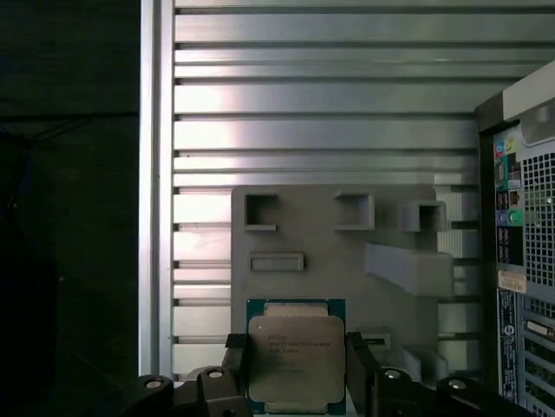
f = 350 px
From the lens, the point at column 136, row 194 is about 1.23 meters away.
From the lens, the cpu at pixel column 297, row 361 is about 0.15 meters away.
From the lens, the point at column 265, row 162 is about 0.37 meters away.
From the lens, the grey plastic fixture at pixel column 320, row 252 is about 0.36 meters away.
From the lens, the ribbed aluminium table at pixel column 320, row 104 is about 0.38 meters away.
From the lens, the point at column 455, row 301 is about 0.37 meters away.
